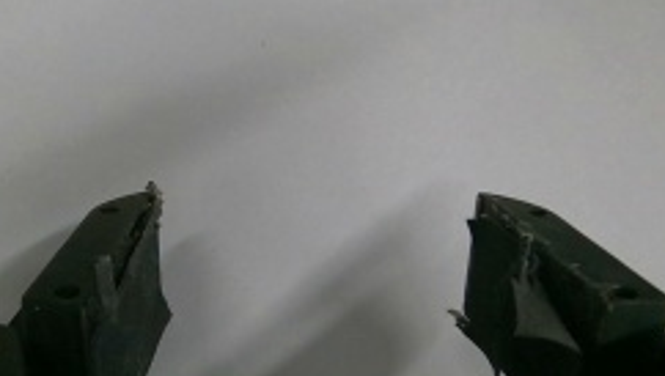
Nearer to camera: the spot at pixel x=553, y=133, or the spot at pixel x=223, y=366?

spot at pixel x=223, y=366

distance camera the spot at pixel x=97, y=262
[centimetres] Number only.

7.0

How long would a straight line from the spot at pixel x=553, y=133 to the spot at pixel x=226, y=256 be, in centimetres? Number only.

9.2

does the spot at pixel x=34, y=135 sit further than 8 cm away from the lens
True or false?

True

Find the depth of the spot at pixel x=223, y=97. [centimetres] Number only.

13.1

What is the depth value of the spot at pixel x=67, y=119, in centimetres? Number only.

11.7

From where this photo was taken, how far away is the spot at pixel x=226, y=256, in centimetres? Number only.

11.6

